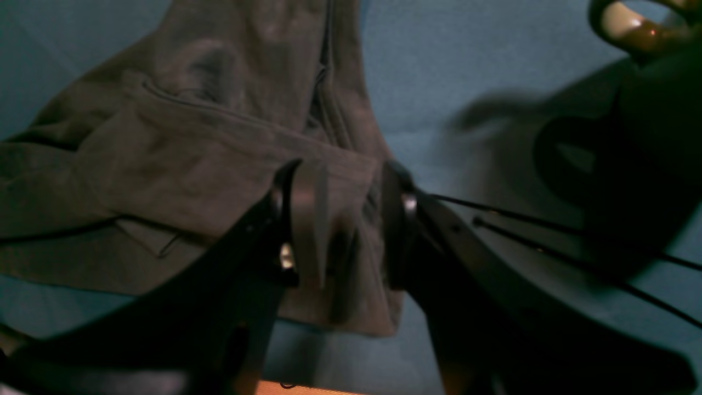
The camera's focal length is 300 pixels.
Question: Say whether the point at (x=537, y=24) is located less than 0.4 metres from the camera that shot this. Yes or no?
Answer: Yes.

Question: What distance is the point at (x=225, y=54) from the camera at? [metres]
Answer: ~0.178 metres.

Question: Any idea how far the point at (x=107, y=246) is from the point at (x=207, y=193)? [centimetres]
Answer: ~12.1 centimetres.

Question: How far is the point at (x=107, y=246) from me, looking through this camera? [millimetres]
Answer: ~232 millimetres.

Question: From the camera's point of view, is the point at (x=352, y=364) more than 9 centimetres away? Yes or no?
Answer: Yes.

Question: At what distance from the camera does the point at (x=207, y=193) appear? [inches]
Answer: ~7.2 inches.

